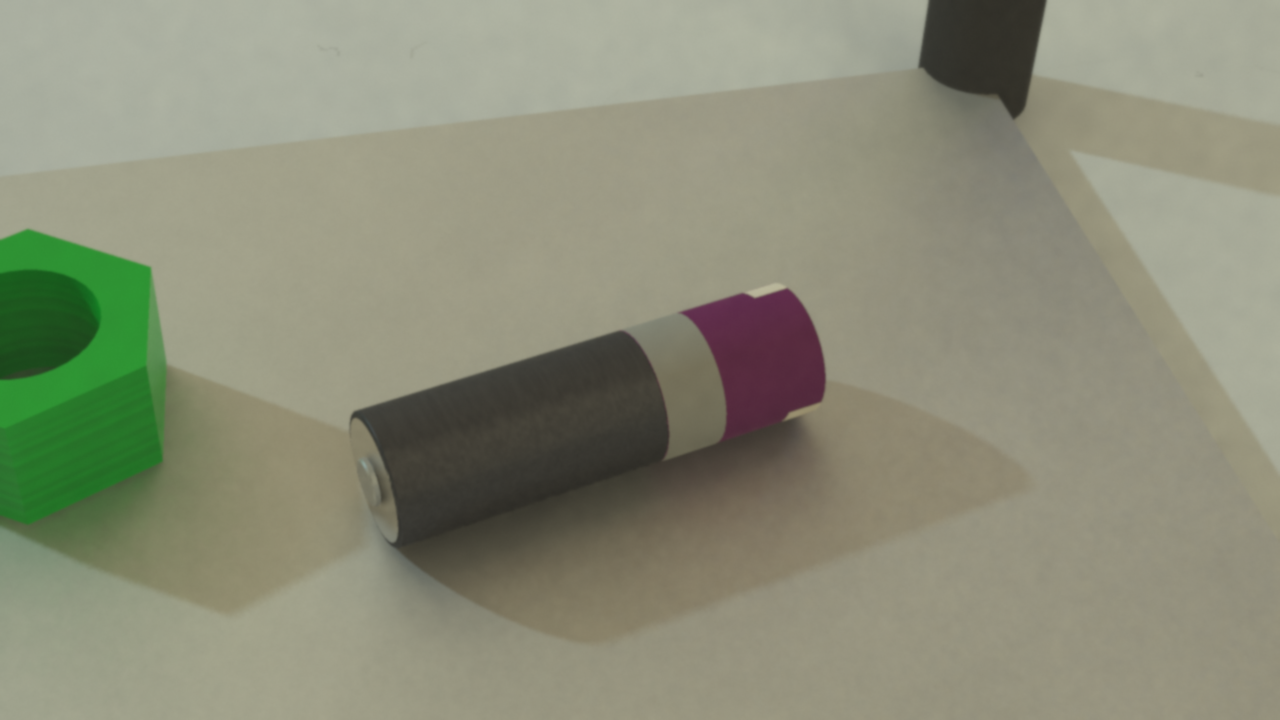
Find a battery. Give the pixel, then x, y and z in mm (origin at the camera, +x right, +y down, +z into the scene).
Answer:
[585,413], at (-8, 8, 302)

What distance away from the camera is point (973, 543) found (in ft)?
1.021

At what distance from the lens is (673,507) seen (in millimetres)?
314

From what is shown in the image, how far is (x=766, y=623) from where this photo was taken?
0.978ft

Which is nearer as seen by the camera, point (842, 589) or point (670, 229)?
point (842, 589)

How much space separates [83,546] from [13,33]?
5.83 inches

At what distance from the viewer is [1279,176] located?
0.393m

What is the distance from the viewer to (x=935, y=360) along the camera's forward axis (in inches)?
13.40

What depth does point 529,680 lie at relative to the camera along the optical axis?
0.289m

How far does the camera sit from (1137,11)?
0.433 meters

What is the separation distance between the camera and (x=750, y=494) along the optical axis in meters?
0.317

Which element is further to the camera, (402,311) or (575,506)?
(402,311)

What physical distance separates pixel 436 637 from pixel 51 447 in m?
0.063

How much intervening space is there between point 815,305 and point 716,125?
0.171 ft

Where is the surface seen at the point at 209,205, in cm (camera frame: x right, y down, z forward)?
(-7.5, -2.7, 36.3)

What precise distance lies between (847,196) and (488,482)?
10.5cm

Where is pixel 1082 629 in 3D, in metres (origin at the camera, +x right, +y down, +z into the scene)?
(0.064, 0.039, 0.300)

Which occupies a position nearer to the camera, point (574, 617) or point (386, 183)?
point (574, 617)
